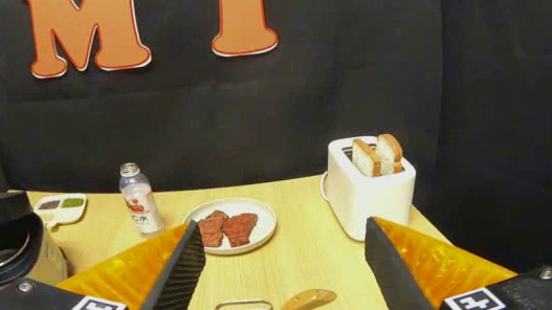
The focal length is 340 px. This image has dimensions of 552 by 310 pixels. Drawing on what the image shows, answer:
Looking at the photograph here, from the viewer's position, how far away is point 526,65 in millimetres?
599

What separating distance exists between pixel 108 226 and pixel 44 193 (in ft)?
1.175

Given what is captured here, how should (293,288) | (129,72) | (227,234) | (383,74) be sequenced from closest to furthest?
(293,288) < (227,234) < (129,72) < (383,74)

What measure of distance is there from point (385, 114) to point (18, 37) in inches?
42.81

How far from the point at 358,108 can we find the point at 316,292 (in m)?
0.663

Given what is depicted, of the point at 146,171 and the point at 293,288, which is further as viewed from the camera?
the point at 146,171

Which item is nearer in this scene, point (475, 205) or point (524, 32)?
point (524, 32)

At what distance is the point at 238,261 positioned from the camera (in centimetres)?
61.7

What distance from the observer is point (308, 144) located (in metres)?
0.929

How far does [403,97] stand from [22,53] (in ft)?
3.628

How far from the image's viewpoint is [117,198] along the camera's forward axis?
87.1cm

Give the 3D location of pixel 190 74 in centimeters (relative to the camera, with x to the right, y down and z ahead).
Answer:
(-21.8, -22.2, 79.4)

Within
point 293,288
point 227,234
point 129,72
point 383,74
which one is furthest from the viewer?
point 383,74

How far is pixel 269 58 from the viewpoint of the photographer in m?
0.800

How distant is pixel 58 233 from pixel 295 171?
68.1 cm

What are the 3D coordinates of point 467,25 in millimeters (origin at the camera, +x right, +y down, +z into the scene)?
(522, -362, 722)

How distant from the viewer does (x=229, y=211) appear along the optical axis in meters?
0.772

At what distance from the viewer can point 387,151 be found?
1.872ft

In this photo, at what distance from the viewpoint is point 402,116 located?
922mm

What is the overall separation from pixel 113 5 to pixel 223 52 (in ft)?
1.051

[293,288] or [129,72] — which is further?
[129,72]

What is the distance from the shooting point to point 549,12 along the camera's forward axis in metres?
0.488

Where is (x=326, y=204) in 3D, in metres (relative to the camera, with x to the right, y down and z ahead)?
(0.116, 0.136, 0.775)
